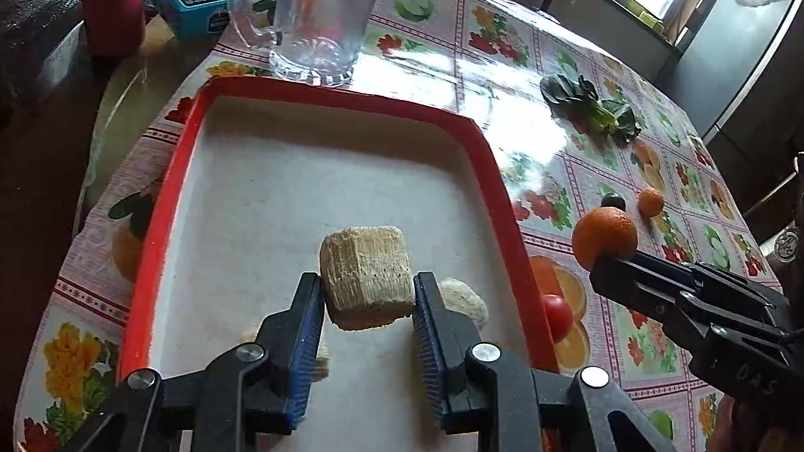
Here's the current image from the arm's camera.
The small pale cube at column 366, row 264: how wide (metres)? Digits only.

0.028

Give me the depth of the red-rimmed white tray. Give it in metres. Digits only.

0.234

Where along the depth axis is the small pale cube at column 366, row 264, counting from the camera (metres)? Digits only.

0.112

How far is the red tomato at column 557, row 309 from where the picture was taken (metres)? Digits only.

0.193

